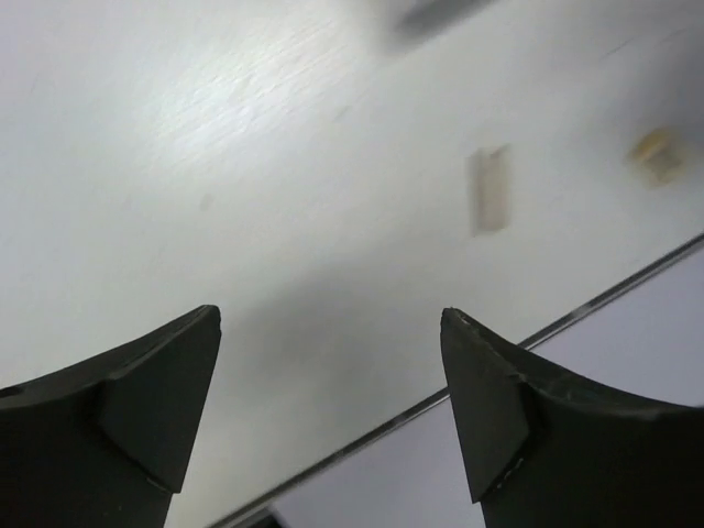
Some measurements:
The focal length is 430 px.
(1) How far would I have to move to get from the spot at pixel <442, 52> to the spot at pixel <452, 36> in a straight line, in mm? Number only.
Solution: 11
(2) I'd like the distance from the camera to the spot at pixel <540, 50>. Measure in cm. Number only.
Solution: 28
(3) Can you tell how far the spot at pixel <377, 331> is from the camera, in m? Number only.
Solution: 0.31
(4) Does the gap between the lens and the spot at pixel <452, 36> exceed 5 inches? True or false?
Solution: true
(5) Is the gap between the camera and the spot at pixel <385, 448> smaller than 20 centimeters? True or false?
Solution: false
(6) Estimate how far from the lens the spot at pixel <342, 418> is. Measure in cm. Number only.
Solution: 32
